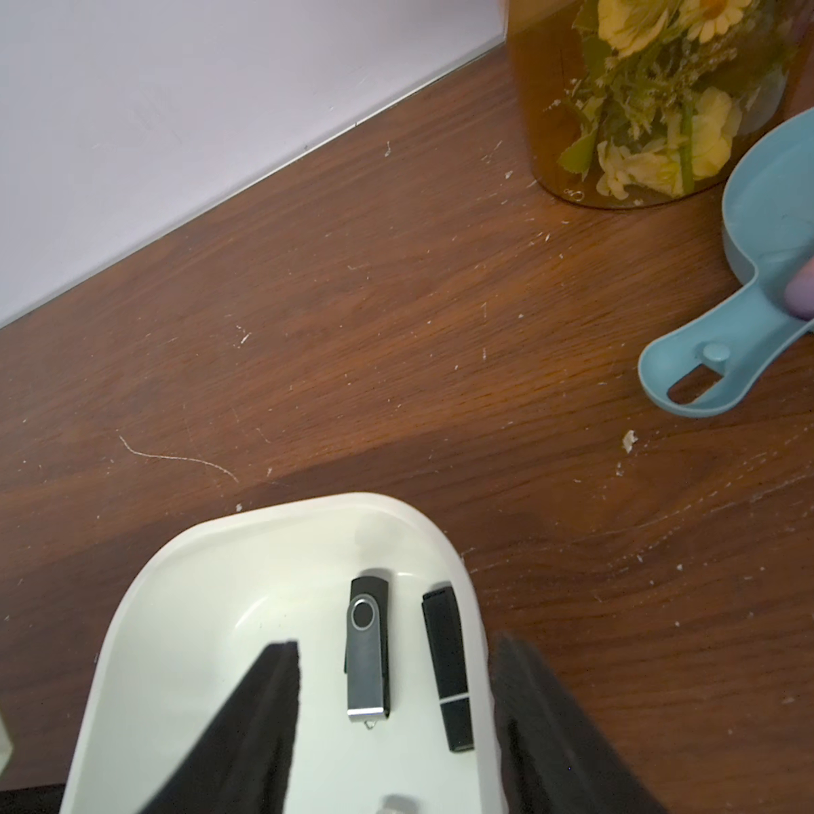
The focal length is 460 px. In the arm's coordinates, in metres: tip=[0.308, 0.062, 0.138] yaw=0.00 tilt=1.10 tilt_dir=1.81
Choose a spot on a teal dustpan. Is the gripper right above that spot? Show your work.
Teal dustpan: pixel (810, 173)
Where the gripper would land: (462, 692)
Offset right in the picture: about 0.188 m
Offset up in the picture: about 0.217 m
Picture right, in the arm's axes = (cos(yaw), sin(yaw)) = (cos(0.00), sin(0.00)) = (1.000, 0.000)
Picture up, in the arm's axes = (-sin(yaw), cos(yaw)) = (0.000, 1.000)
Move = offset right * picture right + offset up * picture up = 0.188 * (1.000, 0.000) + 0.217 * (0.000, 1.000) = (0.188, 0.217) m
Target = tip + move = (0.308, 0.062) + (0.188, 0.217) = (0.496, 0.279) m
Length of the move = sqrt(0.188^2 + 0.217^2) = 0.287 m
Lined up (within 0.02 m)? 0.287 >= 0.02, so no
